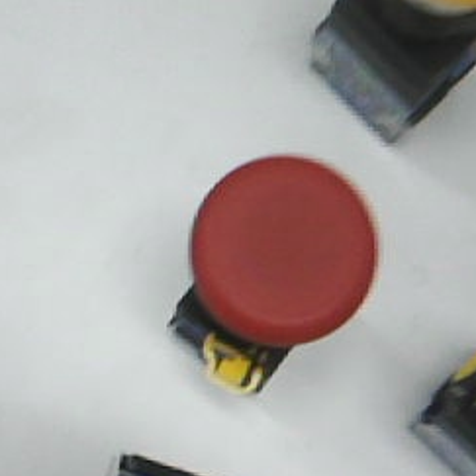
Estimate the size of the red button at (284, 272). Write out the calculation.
True span ≈ 3.8 cm
Edge pixels: (284, 157), (284, 345)
Span in pixels = 345 − 157 = 188 px
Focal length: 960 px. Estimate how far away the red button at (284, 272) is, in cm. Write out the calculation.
Distance from the camera = focal length × true span / span in pixels = 960 × 3.8 / 188 = 19.4 cm
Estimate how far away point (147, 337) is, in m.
0.26
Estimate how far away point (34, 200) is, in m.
0.26
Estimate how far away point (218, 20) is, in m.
0.27
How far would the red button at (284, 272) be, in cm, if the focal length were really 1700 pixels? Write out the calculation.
Distance from the camera = focal length × true span / span in pixels = 1700 × 3.8 / 188 = 34.4 cm
